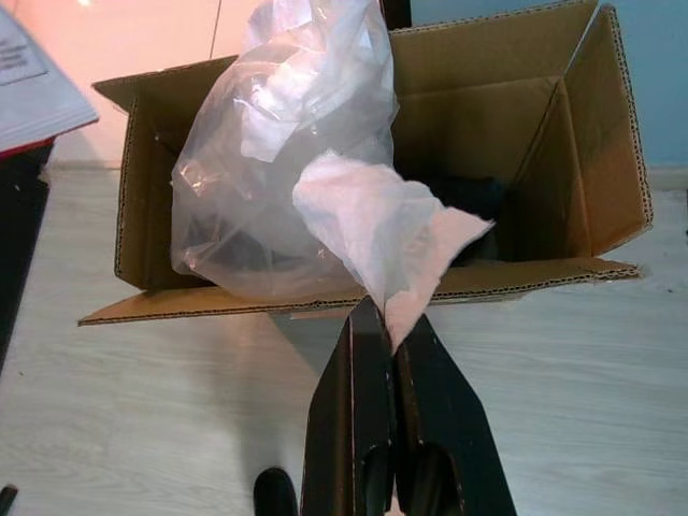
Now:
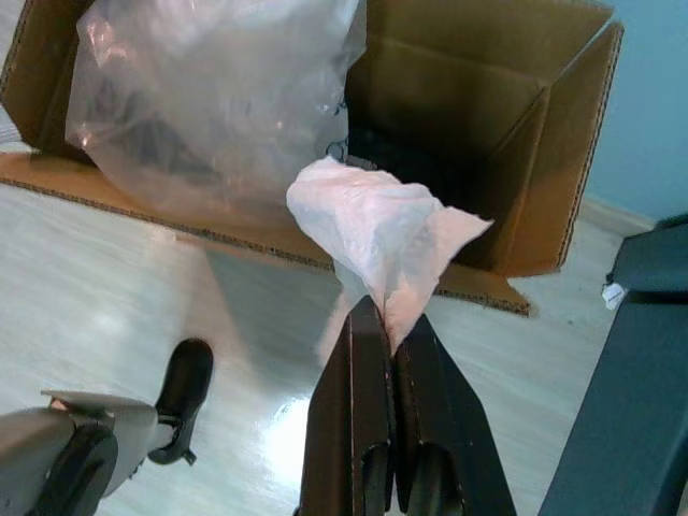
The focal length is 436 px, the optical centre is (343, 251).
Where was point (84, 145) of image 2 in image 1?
[192, 268]
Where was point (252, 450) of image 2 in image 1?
out of view
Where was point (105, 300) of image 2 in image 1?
[215, 415]
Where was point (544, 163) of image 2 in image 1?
[587, 145]
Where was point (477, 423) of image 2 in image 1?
on the gripper
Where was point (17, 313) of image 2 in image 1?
[141, 452]
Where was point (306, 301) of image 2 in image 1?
hidden
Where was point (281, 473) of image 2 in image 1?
out of view
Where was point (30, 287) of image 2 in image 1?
[146, 424]
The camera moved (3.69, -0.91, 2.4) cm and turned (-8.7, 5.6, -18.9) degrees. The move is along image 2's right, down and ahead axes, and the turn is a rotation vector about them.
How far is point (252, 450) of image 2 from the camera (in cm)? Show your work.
Same point in image 1: out of view, so can't triangulate
Depth ≈ 63.3 cm
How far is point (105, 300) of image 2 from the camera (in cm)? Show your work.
Same point in image 1: (215, 415)
Lens distortion: small
With the camera's turn undone = (215, 415) rotated by (8.7, -5.6, 18.9) degrees = (137, 292)
Parallax in x = 137 - 105 = 32 px
Pixels from centre = 137 - 343 = -206 px
Depth = (focal length × move right - pixels from centre × move ahead) / parallax = (436 × 3.69 - (-206) × 2.4) / 32 = (1608.84 - (-494.4)) / 32 = 2103.24 / 32 = 65.7 cm
